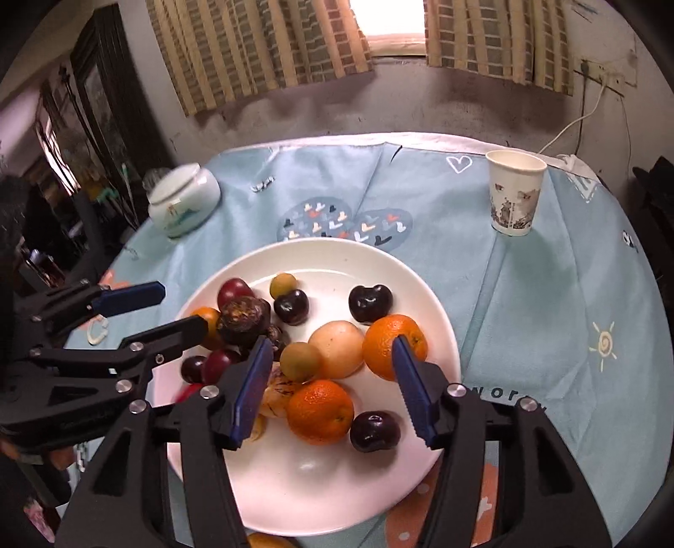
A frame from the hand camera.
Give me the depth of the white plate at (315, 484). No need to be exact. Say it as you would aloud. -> fourteen centimetres
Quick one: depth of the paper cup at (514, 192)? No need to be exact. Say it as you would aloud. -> twenty centimetres
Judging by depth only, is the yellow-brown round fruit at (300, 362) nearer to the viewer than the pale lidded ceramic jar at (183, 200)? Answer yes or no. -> yes
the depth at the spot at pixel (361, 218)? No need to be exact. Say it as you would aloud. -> thirty-one centimetres
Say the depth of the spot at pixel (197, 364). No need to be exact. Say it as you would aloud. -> nineteen centimetres
